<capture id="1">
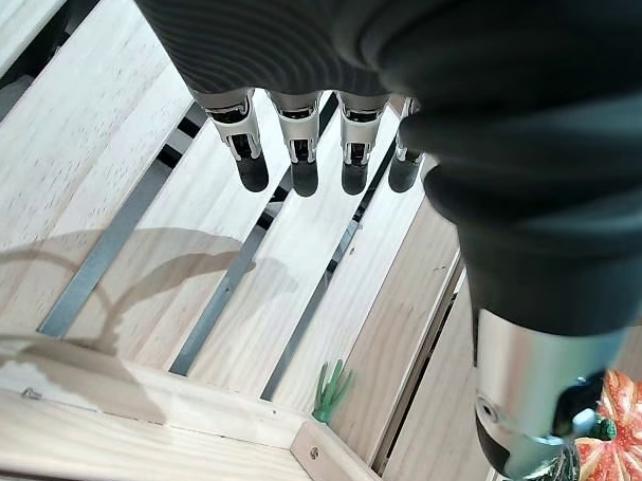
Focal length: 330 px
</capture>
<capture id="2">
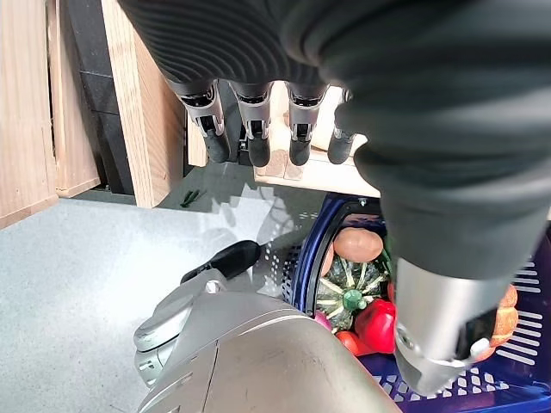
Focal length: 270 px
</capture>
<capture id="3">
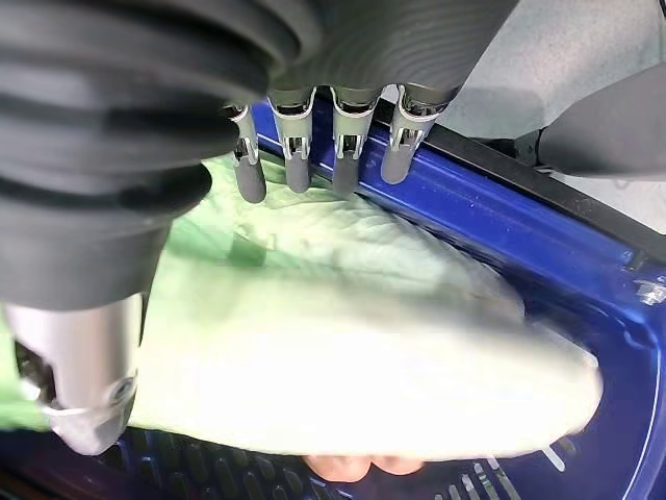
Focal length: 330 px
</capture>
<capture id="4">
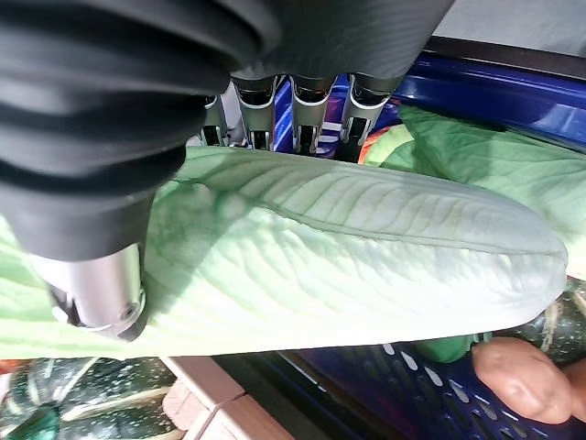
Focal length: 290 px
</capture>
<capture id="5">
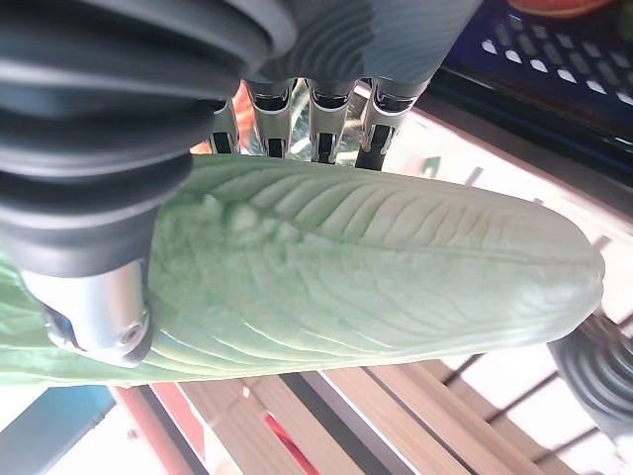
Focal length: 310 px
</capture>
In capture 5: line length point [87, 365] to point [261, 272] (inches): 2.3
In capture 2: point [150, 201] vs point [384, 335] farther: point [384, 335]
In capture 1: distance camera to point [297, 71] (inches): 3.1
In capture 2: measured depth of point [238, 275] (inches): 27.4
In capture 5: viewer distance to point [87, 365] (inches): 3.7
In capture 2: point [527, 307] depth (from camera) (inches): 18.6
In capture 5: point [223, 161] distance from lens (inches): 4.2
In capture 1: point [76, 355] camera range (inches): 7.3
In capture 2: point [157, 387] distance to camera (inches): 6.5
